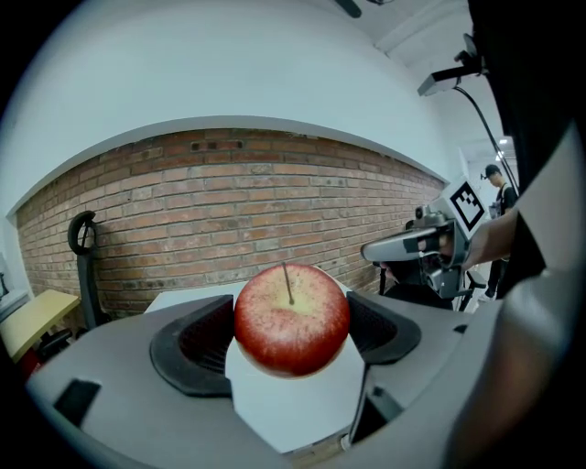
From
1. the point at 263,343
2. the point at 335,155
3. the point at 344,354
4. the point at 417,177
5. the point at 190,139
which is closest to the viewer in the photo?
the point at 263,343

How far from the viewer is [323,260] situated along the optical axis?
0.740 meters

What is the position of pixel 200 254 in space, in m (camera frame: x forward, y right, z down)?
(0.508, -0.388, 0.091)

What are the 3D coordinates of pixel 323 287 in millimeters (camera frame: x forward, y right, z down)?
(70, 16, 29)

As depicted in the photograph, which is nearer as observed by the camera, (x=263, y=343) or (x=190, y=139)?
(x=263, y=343)

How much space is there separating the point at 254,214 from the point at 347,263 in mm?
618

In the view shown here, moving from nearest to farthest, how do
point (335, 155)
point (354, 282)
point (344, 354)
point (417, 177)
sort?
point (344, 354) < point (335, 155) < point (354, 282) < point (417, 177)

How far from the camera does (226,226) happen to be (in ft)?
1.769

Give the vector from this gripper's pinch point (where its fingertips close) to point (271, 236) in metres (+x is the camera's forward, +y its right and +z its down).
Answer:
(0.507, -0.107, -0.033)

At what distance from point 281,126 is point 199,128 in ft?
1.086

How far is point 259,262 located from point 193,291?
320 mm

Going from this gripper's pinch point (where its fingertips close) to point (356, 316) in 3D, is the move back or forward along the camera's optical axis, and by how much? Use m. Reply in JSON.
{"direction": "back", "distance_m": 0.045}

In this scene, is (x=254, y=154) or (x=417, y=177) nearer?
(x=254, y=154)

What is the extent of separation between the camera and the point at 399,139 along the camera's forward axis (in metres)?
0.718

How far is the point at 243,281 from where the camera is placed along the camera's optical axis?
1.936 feet

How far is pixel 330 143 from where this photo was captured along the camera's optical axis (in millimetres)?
663

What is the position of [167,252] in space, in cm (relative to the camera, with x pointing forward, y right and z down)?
(45.2, -52.3, 8.3)

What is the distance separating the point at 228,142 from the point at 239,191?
222 millimetres

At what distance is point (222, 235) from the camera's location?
53.6cm

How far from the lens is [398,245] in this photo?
6.30 inches

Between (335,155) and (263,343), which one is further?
(335,155)

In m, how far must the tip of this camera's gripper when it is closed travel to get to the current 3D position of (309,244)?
0.587

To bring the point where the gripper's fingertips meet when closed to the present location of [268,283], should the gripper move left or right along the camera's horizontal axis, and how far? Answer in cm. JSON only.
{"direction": "left", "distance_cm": 2.2}

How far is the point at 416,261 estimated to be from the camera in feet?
0.574

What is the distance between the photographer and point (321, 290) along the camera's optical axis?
0.068m

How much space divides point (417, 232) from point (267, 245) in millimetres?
549

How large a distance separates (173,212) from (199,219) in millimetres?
112
